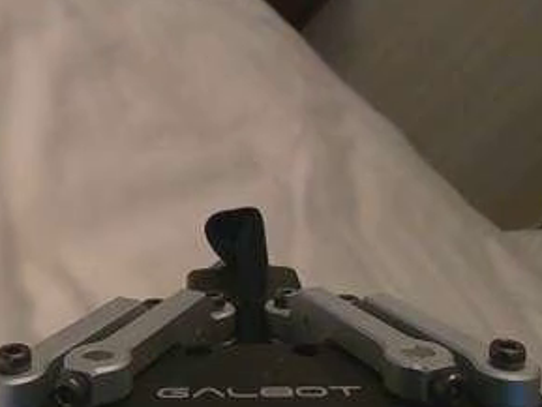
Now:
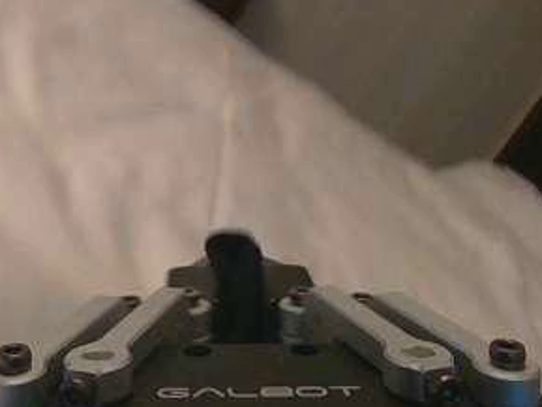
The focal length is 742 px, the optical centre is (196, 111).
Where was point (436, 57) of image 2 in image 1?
[513, 94]
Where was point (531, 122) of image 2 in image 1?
out of view
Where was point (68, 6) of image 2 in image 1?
[120, 6]
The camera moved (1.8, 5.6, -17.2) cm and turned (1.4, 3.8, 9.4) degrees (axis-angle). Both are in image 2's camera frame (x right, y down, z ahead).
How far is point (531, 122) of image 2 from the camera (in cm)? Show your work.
Match in image 1: out of view, so can't triangulate
Estimated depth ≈ 362.0 cm
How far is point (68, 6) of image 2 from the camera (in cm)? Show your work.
Match in image 1: (120, 6)
Lens distortion: small
With the camera's turn undone = (120, 6) rotated by (-1.4, -3.8, -9.4) degrees = (56, 41)
Parallax in y = 41 - 6 = 35 px
Pixels from centre = 41 - 111 = -70 px
Depth = (focal length · move down - pixels from centre · move ahead) / parallax = (742 · 5.6 - (-70) · (-17.2)) / 35 = (4155.2 - 1204) / 35 = 2951.2 / 35 = 84.3 cm
